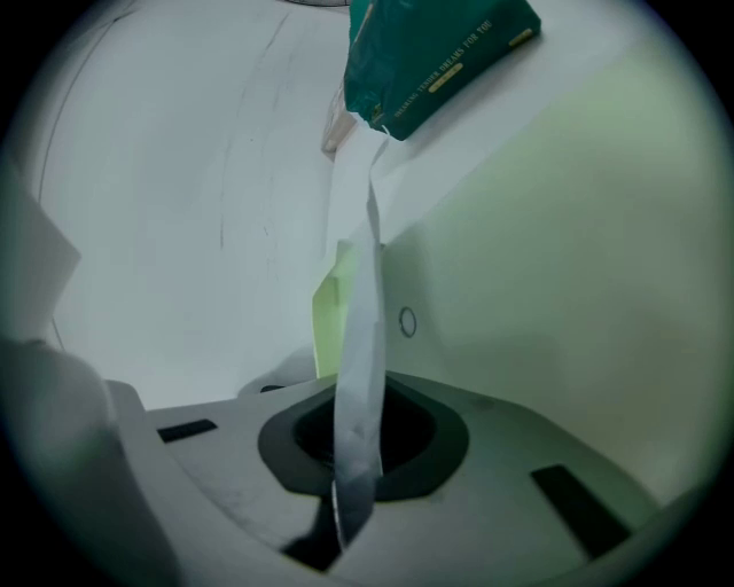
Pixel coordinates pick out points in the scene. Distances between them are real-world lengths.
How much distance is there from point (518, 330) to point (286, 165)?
0.63 m

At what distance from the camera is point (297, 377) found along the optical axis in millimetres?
628

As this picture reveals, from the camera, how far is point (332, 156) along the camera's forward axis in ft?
1.53

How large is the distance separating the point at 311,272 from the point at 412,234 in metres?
0.45

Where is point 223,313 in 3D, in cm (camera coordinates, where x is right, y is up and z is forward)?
(-47.0, -7.7, 45.9)

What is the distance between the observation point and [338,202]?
0.39 meters

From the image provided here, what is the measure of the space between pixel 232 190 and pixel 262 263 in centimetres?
23.6

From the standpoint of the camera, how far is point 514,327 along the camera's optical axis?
0.09m

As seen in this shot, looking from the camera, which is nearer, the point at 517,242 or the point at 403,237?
the point at 517,242

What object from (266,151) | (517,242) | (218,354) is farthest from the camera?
(218,354)

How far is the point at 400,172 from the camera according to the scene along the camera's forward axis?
173mm

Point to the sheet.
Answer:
[360,334]

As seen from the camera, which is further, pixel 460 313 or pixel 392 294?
pixel 392 294

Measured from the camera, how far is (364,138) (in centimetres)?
26.4

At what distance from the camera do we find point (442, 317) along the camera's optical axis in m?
0.13

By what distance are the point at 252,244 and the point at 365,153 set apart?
1.332 ft

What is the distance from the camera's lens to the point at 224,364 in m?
0.49

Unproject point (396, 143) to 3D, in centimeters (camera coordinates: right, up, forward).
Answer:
(3.3, 18.2, 17.8)
